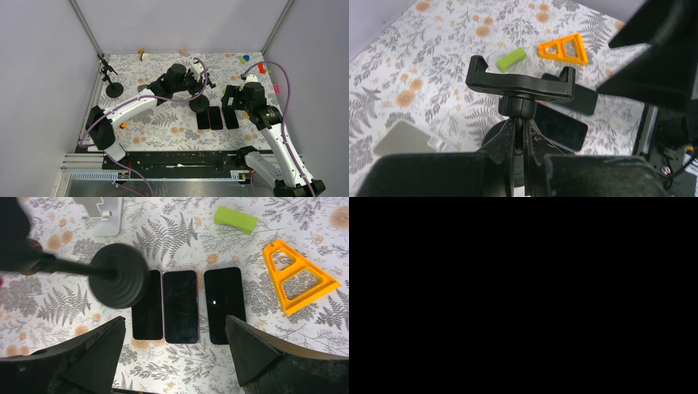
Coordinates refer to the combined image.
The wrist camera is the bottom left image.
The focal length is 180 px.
Side of the grey holder at column 103, row 215 with respect to the end effector: left or right?
(a) left (b) right
(a) left
Where is the green block at column 235, row 219 left-right relative to the gripper fingers, and how far?
(a) right: 10.9 cm (b) left: 10.9 cm
(a) right: 10.9 cm
How far is it, along the gripper's heading, from the fingertips to the green block at column 235, row 219?
(a) 14.7 cm (b) 23.5 cm
(b) 23.5 cm
The grey holder at column 103, row 215: how far in front of the fingers, along the direction the hand points?
(a) 56.0 cm (b) 13.7 cm (c) 112.9 cm (d) 27.7 cm
(d) 27.7 cm
